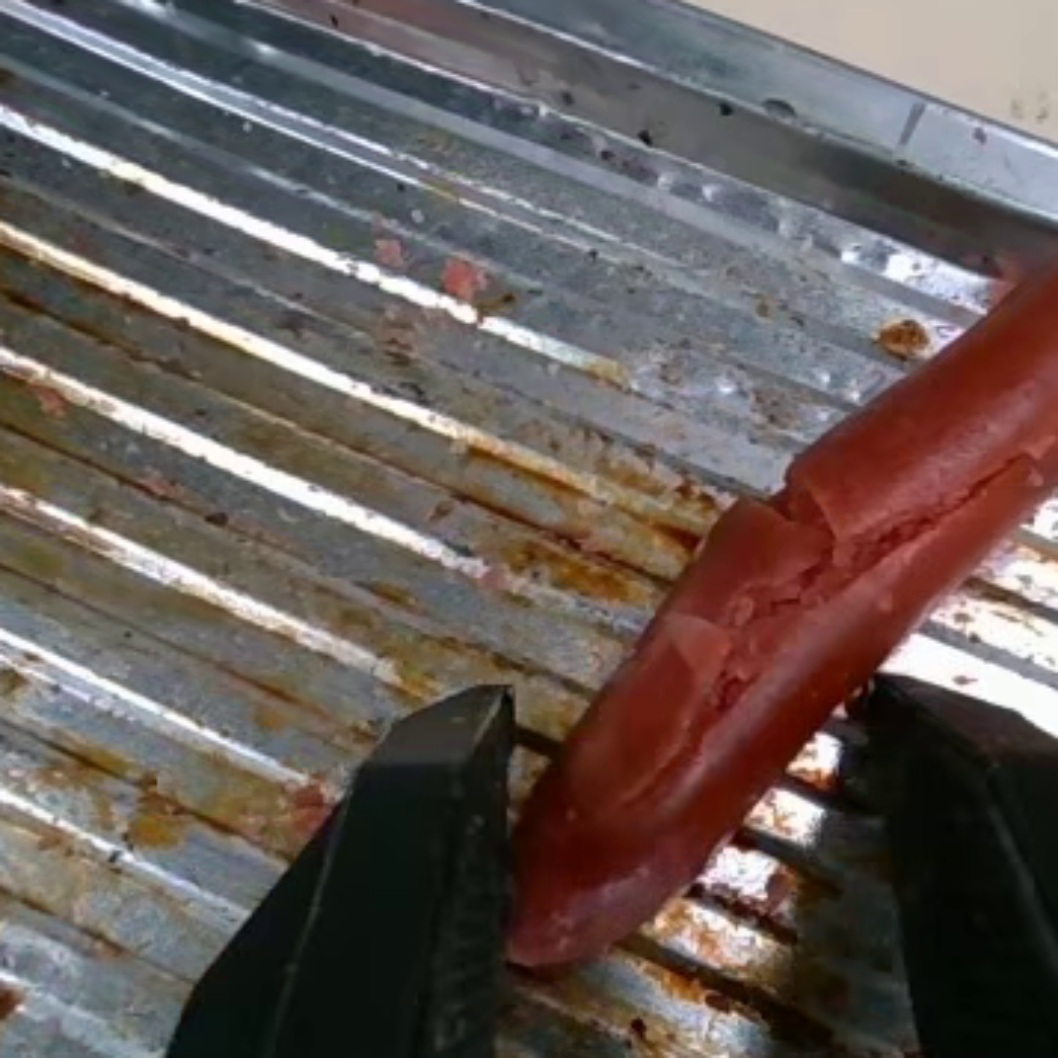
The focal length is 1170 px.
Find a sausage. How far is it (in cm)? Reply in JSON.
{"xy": [905, 526], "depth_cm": 9.9}
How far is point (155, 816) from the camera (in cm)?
10.2
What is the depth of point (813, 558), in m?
0.10
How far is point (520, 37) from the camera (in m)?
0.14
